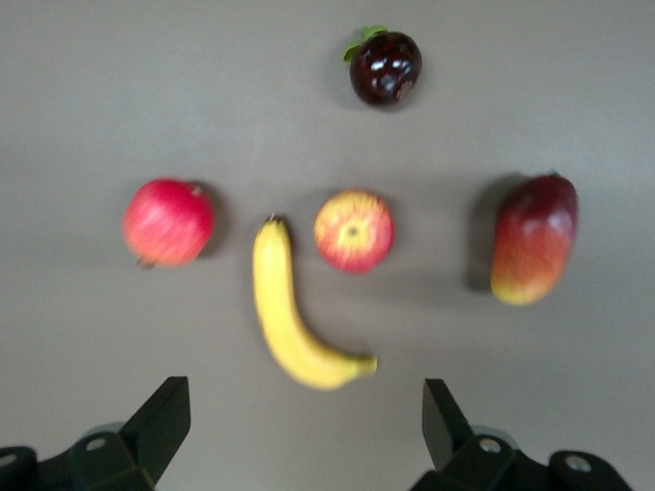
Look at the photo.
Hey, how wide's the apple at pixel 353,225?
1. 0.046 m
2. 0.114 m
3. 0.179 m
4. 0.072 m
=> 4
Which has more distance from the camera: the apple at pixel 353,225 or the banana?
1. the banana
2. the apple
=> 1
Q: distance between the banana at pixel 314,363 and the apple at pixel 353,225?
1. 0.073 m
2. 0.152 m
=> 2
